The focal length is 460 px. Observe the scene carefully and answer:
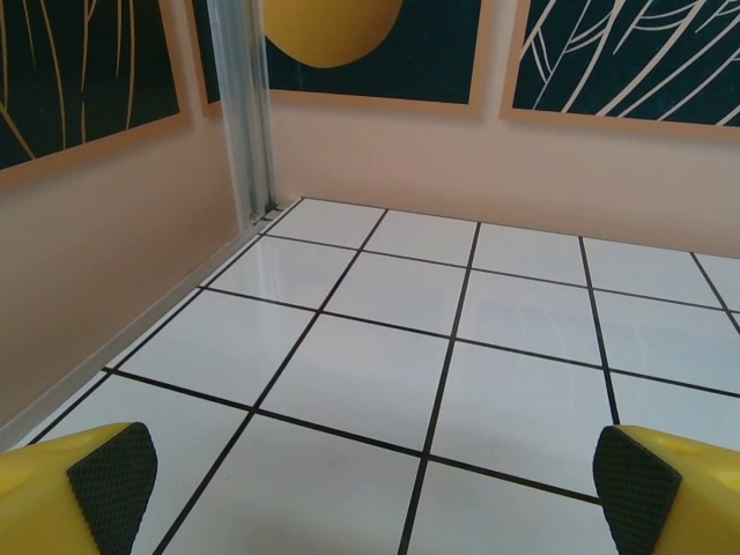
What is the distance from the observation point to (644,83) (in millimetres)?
395

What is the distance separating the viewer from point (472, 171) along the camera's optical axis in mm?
472

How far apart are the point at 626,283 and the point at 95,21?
45.3 cm

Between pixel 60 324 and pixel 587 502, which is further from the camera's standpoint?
pixel 60 324

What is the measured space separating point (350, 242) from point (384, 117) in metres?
0.14

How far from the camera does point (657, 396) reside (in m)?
0.27

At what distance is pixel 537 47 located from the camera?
405 millimetres

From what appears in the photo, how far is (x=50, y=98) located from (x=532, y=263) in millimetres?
386

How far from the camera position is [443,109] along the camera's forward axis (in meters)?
0.45

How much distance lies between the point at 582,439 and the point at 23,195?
362 millimetres

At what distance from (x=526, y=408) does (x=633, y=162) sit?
291 mm

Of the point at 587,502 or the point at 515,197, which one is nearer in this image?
the point at 587,502

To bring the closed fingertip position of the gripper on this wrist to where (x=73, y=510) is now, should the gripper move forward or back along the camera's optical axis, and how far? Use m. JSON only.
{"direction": "back", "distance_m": 0.023}

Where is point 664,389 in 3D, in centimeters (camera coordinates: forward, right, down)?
(28.0, 18.3, 6.7)

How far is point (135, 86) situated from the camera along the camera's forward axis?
0.36m

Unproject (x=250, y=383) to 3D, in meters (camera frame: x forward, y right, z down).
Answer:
(0.278, -0.072, 0.063)

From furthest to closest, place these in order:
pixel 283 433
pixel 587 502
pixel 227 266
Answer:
pixel 227 266 > pixel 283 433 > pixel 587 502

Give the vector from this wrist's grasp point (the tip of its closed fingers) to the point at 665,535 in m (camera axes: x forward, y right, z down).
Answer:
(-0.021, 0.046, 0.007)

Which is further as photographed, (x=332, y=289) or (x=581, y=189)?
(x=581, y=189)

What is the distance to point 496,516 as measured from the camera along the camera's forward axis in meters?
0.21

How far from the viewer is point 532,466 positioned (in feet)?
0.76

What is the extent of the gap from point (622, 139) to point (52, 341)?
49.5cm

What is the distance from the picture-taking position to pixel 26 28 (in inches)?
10.83

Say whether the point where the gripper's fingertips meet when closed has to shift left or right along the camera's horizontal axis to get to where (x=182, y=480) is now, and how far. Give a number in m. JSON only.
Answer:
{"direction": "left", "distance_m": 0.092}

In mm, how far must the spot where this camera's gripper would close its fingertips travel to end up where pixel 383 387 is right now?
186

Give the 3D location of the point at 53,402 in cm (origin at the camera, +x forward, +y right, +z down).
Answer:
(26.8, -18.6, 7.3)

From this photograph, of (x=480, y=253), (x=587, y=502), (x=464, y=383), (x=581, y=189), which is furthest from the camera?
(x=581, y=189)
